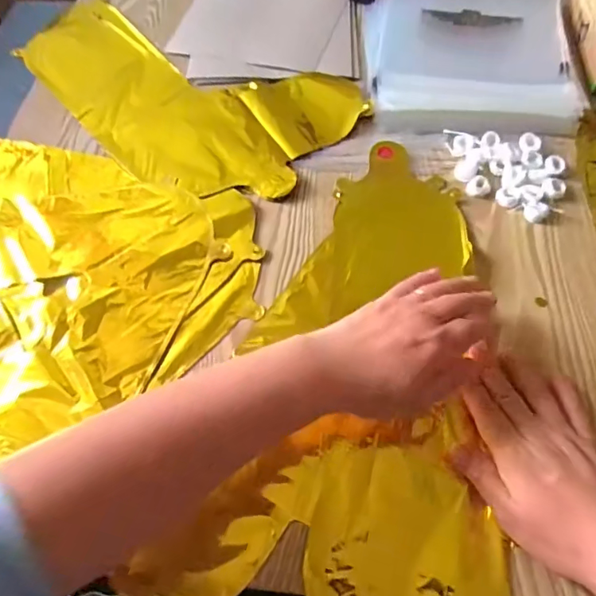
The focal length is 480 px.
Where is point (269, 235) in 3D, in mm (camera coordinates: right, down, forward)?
(-27, -58, 448)

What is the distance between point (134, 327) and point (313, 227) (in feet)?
0.604

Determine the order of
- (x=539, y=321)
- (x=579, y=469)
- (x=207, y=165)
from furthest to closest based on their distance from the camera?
(x=207, y=165) → (x=539, y=321) → (x=579, y=469)

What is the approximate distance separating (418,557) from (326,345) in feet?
0.501

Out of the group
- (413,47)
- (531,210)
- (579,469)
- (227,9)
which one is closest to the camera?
(579,469)

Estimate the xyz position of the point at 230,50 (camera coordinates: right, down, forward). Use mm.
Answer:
(-82, -302, 580)

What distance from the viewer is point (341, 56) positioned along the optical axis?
0.570 m

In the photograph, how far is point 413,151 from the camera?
496mm

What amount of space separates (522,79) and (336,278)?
12.81 inches

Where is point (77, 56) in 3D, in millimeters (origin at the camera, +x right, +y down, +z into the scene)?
(-279, -306, 608)

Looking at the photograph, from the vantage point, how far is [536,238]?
43.1 centimetres

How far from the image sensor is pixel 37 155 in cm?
52.4

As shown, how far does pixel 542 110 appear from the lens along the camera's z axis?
0.502 meters

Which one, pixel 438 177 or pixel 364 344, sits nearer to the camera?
pixel 364 344

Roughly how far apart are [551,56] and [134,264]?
0.504 metres

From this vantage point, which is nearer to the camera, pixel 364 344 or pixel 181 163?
pixel 364 344

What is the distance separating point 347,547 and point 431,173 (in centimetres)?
34.7

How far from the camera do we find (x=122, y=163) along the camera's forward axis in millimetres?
506

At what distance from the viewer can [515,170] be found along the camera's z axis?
463 millimetres

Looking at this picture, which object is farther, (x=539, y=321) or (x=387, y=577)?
(x=539, y=321)

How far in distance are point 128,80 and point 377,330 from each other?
46.5 cm

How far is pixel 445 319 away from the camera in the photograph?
0.321m

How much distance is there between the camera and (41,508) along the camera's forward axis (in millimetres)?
214
